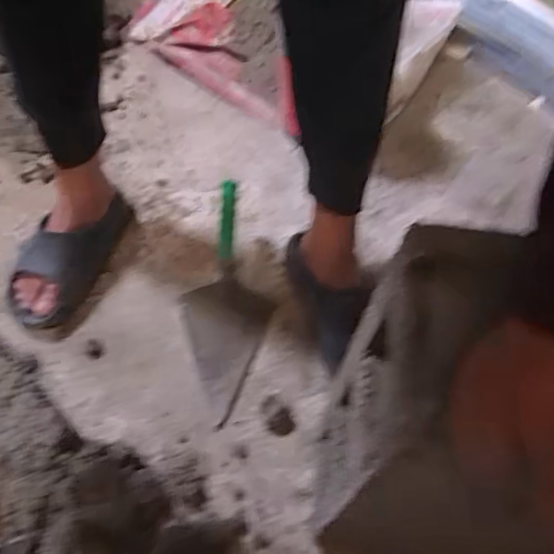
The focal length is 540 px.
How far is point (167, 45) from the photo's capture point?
1113 millimetres

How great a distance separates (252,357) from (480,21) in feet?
3.018

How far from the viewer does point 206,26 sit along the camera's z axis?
44.25 inches

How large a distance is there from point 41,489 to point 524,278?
0.529 meters

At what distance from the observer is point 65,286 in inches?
29.89

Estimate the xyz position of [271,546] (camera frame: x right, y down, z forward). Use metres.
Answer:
(-0.007, 0.307, 0.602)

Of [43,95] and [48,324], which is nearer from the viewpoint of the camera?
[43,95]

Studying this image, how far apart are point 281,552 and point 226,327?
298 millimetres

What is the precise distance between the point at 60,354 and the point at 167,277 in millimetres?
192

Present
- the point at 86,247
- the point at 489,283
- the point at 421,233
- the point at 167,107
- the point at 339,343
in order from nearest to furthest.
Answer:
1. the point at 489,283
2. the point at 421,233
3. the point at 339,343
4. the point at 86,247
5. the point at 167,107

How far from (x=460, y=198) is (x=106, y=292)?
59.0 centimetres

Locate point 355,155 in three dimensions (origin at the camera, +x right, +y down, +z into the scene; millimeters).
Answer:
(87, -139, 642)

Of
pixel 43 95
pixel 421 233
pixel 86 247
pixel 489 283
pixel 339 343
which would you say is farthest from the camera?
pixel 86 247

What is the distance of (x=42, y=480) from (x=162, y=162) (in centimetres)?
57.2

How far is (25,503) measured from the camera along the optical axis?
55.2 centimetres

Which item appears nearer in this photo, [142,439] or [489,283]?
[489,283]

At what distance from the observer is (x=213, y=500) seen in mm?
624

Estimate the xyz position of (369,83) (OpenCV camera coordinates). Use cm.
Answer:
(9.7, -20.7, 60.7)

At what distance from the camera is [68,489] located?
580mm

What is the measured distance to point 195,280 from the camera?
802 mm

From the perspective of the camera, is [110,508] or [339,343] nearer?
[110,508]

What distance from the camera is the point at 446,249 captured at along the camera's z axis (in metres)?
0.348

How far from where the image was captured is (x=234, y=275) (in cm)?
81.1
